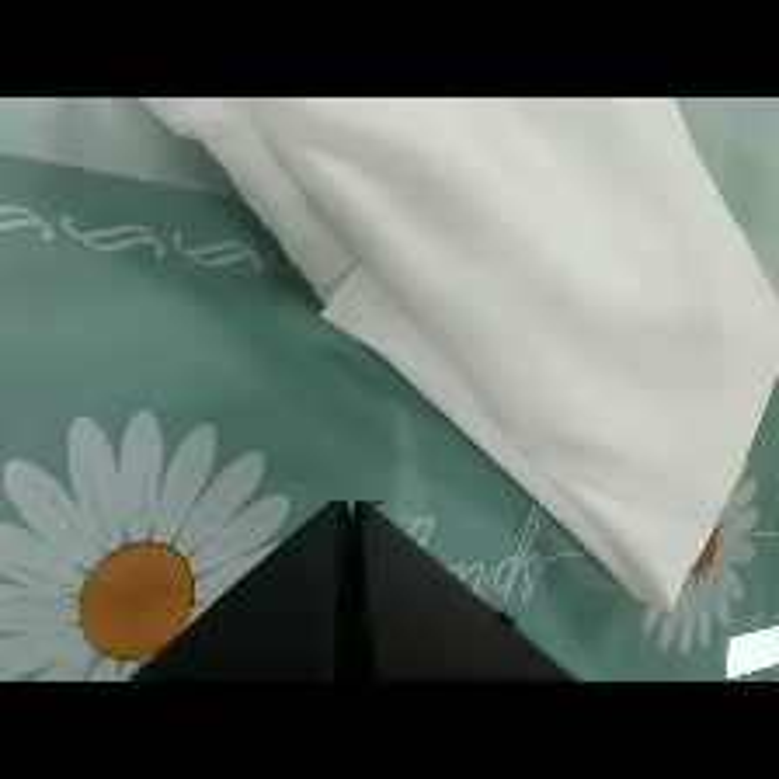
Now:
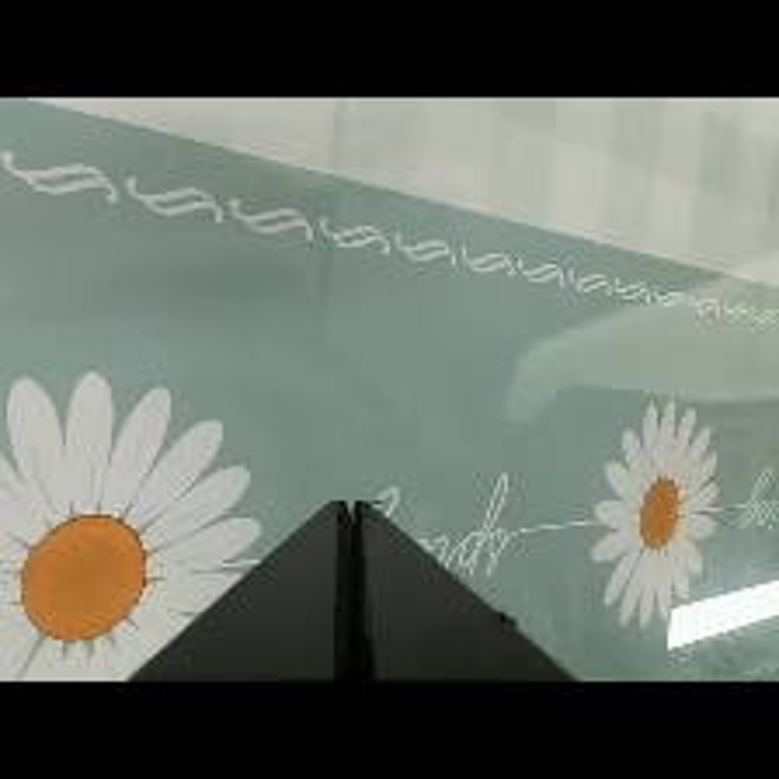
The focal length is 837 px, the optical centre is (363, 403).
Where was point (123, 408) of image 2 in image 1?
[172, 442]
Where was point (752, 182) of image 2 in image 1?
out of view
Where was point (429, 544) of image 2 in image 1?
[464, 570]
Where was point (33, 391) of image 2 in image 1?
[90, 428]
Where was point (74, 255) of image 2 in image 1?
[127, 302]
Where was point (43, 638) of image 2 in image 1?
[99, 657]
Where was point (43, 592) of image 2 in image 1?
[99, 614]
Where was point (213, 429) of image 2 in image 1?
[256, 461]
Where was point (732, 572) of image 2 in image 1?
[776, 598]
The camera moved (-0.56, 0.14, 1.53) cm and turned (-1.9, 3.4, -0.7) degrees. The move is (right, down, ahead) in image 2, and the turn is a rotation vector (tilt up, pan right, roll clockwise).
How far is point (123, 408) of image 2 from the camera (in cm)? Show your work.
Same point in image 1: (172, 442)
Lens distortion: small
Corrected for the turn = (172, 442) rotated by (1.9, -3.4, 0.7) degrees = (119, 412)
Shift in x = 119 - 123 = -4 px, too small to triangulate
Estimated depth: about 24.8 cm
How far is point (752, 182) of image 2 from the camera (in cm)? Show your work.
Same point in image 1: out of view, so can't triangulate
Estimated depth: about 47.4 cm
